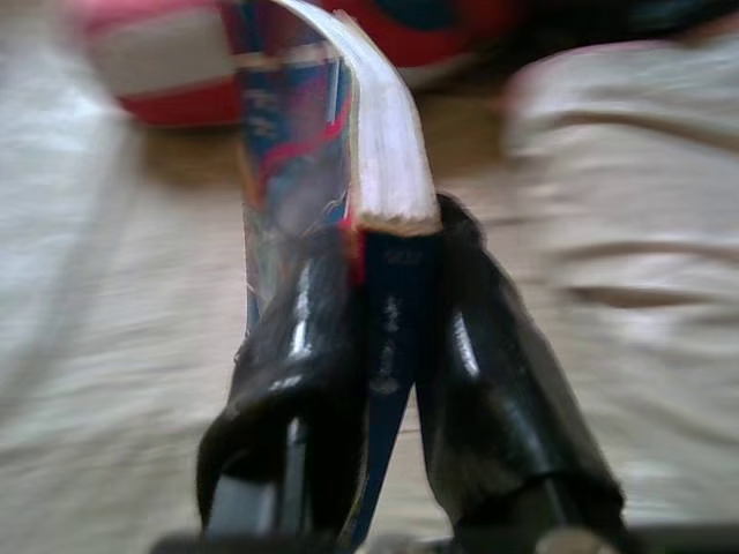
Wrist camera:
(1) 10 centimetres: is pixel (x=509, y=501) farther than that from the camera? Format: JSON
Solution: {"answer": false}
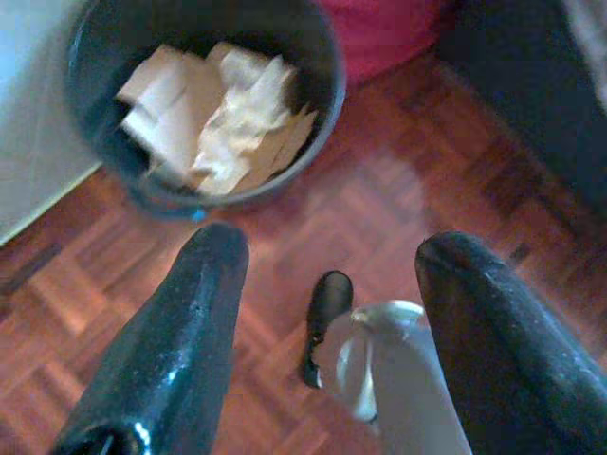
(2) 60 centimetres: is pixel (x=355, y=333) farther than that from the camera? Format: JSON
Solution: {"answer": false}
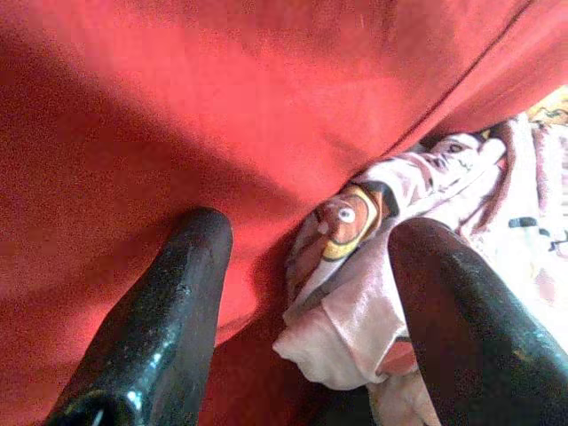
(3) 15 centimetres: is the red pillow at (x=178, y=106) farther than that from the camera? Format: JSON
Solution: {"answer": false}
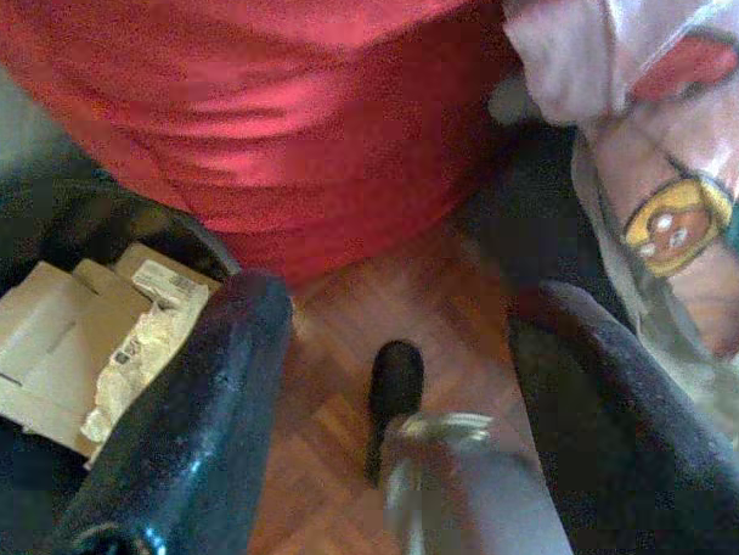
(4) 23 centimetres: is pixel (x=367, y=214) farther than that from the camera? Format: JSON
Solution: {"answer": true}
